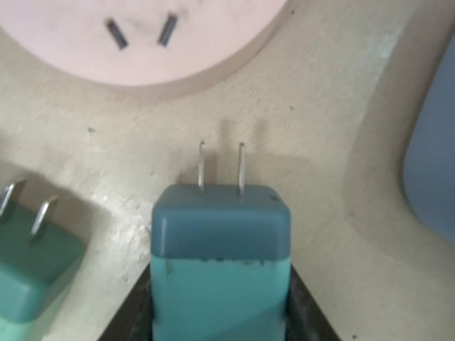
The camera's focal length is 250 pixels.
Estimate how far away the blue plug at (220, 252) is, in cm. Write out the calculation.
True span ≈ 3.9 cm
Endpoints: (151, 252), (289, 252)
Span in the image = 289 − 151 = 138 px
Distance from the camera = focal length × true span / span in the image = 250 × 3.9 / 138 = 7.1 cm
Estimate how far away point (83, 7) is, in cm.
6.7
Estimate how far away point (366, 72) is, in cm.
9.5
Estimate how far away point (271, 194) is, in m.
0.09
